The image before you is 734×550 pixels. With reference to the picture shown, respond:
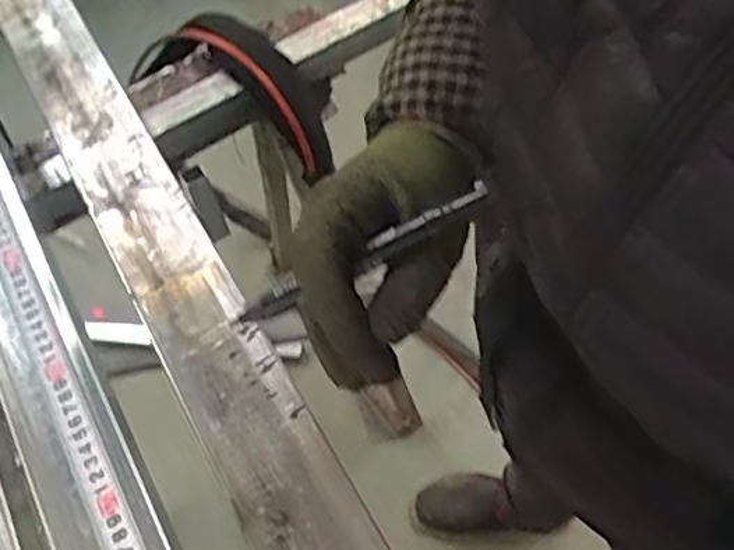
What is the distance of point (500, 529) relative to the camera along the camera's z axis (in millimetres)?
1259

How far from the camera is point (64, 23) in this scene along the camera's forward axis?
2.560 feet

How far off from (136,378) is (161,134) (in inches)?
18.11

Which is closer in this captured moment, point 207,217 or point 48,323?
point 48,323

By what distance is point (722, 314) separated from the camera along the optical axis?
0.852 feet

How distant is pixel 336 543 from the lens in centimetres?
50.0

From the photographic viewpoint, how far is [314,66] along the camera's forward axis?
0.846 m

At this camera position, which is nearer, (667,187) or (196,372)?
(667,187)

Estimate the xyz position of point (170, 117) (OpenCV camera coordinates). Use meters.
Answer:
(-0.202, -0.162, 0.806)

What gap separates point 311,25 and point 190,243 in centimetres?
35.7

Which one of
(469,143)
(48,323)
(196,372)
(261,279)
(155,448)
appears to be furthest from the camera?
(261,279)

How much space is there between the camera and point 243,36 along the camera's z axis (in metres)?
0.852

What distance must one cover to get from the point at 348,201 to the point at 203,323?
25.5 cm

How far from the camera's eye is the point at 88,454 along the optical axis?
1.542ft

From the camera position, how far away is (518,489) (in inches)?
47.50

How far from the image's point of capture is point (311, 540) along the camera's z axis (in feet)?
1.645

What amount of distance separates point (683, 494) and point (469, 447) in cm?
84.9

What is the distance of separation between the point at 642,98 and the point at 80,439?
1.235 ft

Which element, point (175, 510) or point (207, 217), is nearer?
point (207, 217)

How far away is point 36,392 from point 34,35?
0.446 meters

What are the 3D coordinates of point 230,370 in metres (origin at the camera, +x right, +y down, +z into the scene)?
(-0.099, 0.070, 0.570)

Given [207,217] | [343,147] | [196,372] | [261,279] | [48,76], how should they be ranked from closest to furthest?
[196,372] → [207,217] → [48,76] → [343,147] → [261,279]

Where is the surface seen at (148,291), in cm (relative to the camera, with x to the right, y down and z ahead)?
(-17.2, 1.3, 61.5)
